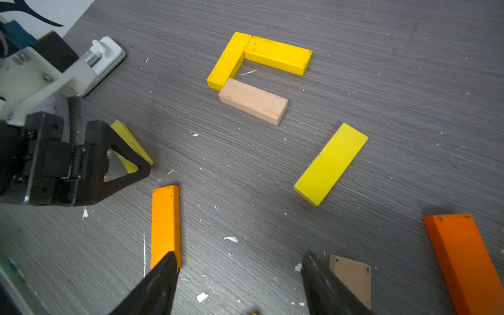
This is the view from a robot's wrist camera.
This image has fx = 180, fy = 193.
Q1. The tan block @ (352, 275) relative to the end effector axis, up/down, as seen from the wrist camera?
A. 2.5 inches up
B. 2.5 inches down
A1. B. 2.5 inches down

Q2. Which way, and how far, should the hand shift sideways to be centered on the tan block @ (352, 275)?
A. 3.7 inches to the left
B. 3.7 inches to the right
A2. B. 3.7 inches to the right

Q3. How far ahead of your fingertips is the orange block @ (165, 223), counting only the way the gripper faces?
A. 7.3 inches
B. 3.4 inches
C. 1.6 inches
A3. B. 3.4 inches

Q4. Is the orange block @ (165, 223) left or right of the robot hand?
A. left
B. right
A4. A. left

Q5. Ignoring left-right and up-down, how far ahead of the fingers along the gripper's axis is the tan block @ (352, 275)?
A. 1.3 inches
B. 0.6 inches
C. 2.8 inches
D. 0.3 inches
A5. A. 1.3 inches

